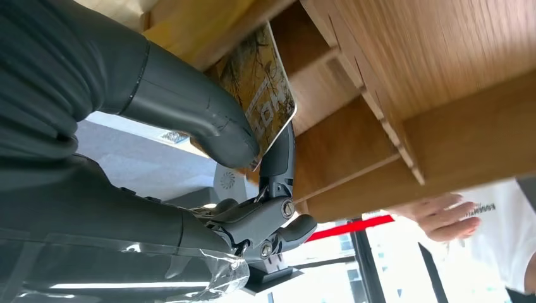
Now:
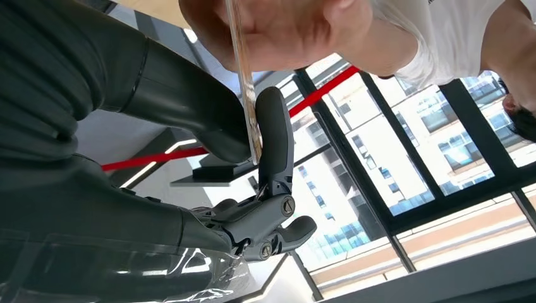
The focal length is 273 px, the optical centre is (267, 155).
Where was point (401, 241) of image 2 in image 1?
out of view
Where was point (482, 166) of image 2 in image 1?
out of view
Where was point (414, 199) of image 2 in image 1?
out of view
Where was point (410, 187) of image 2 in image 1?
out of view
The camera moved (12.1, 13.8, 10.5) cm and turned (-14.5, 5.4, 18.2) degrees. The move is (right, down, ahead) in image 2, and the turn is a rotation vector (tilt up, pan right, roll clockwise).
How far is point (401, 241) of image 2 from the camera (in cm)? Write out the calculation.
In image 1: out of view, so can't triangulate
Depth by eye ≈ 290.0 cm
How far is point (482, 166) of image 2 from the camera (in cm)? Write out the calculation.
In image 1: out of view, so can't triangulate
Depth by eye ≈ 248.6 cm
